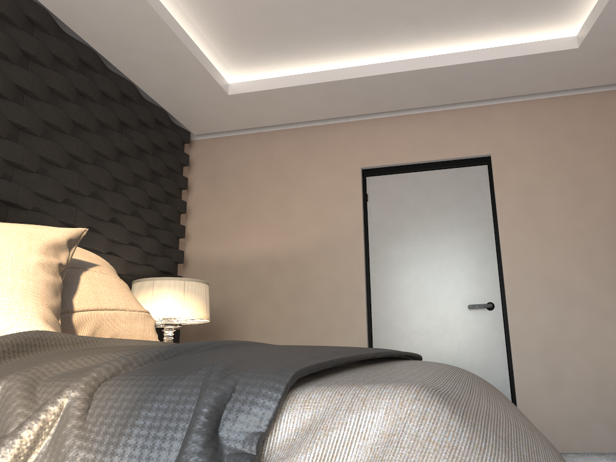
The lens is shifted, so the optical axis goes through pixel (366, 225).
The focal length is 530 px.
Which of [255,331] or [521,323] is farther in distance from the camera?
[255,331]

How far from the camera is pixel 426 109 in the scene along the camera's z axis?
13.7ft

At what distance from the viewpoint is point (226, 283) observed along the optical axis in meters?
4.14

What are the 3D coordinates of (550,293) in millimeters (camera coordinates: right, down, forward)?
(1274, 471, 3656)

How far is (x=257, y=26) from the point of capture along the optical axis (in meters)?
3.35

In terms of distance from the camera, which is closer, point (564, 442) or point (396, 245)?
point (564, 442)

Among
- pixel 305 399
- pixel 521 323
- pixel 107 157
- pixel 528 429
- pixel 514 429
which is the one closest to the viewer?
pixel 305 399

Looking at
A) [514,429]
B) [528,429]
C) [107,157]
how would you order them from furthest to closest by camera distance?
[107,157], [528,429], [514,429]

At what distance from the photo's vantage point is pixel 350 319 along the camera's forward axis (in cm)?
388

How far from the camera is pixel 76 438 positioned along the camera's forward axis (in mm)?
501

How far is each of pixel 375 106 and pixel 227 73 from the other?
1110 mm

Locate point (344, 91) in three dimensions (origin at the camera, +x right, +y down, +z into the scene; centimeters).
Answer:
(-16, -97, 381)

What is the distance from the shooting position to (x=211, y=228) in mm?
4274

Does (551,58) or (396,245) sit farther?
(396,245)

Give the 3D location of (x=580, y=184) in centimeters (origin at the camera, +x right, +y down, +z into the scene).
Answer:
(154, -29, 380)

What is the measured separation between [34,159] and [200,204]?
1.70 metres

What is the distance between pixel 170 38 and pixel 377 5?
1.25 meters

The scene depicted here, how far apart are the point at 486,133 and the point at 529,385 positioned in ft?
6.04

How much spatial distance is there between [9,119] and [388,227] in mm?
2467

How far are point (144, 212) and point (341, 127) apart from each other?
5.36ft

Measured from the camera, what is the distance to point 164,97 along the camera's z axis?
12.5ft

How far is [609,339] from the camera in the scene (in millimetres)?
3516

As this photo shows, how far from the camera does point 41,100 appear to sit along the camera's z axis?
110 inches
